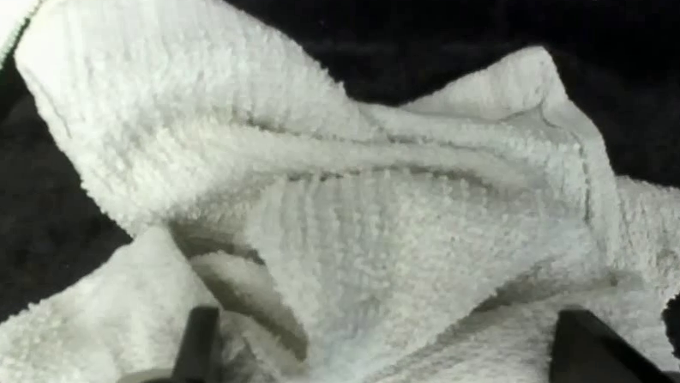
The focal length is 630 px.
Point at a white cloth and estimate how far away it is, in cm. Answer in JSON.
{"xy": [391, 235], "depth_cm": 15.1}
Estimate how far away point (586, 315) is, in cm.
15.2
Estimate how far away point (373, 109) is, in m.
0.167
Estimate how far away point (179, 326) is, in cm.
14.9
